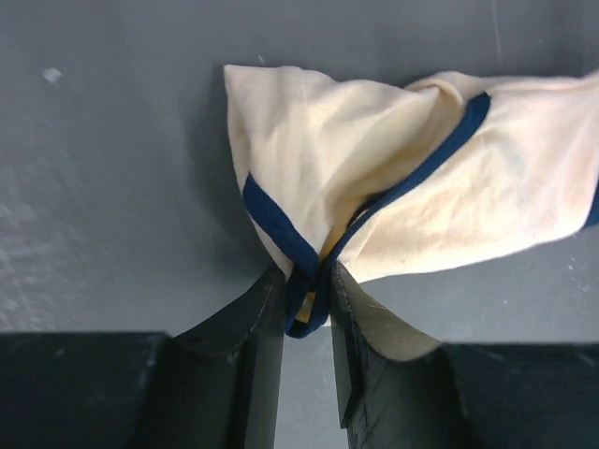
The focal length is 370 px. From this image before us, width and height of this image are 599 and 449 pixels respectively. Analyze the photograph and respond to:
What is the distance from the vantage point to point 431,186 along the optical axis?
149 millimetres

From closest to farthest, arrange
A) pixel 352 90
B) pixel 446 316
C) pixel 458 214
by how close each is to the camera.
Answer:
1. pixel 352 90
2. pixel 458 214
3. pixel 446 316

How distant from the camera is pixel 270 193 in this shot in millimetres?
124

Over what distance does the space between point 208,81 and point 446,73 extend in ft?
0.321

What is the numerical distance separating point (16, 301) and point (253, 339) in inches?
3.68

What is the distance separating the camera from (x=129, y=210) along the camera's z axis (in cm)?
12.4

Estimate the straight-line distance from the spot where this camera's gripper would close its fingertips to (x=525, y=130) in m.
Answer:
0.114

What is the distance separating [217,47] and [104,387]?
0.115 metres

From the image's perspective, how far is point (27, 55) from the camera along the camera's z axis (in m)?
0.102

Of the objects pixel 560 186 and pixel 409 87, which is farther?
pixel 560 186

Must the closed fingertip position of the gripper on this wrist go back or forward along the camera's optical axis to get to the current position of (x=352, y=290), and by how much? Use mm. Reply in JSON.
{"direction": "back", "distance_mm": 38}

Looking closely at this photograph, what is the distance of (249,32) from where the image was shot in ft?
0.401

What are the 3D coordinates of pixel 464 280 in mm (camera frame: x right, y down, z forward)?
(86, 30, 196)

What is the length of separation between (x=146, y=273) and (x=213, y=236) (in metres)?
0.027

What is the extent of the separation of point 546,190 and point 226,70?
155 mm

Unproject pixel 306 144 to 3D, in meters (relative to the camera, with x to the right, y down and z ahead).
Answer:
(0.001, -0.028, 0.125)

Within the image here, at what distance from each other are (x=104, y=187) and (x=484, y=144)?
0.480 feet

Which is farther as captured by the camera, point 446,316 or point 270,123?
point 446,316

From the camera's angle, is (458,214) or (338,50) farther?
(458,214)

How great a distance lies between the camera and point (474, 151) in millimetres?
151

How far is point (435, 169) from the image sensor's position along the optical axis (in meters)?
0.142

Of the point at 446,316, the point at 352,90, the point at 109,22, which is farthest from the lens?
the point at 446,316

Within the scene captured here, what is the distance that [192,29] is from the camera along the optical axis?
0.116 m

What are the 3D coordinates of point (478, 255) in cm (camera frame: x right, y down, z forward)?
(8.2, 1.4, 17.1)

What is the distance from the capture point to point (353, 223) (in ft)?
0.450

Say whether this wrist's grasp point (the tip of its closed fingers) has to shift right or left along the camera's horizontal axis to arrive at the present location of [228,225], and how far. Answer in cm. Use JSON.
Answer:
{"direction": "left", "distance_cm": 2.9}

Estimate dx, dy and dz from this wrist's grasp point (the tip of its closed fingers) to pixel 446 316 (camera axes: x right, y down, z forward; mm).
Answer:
(77, 31, 50)
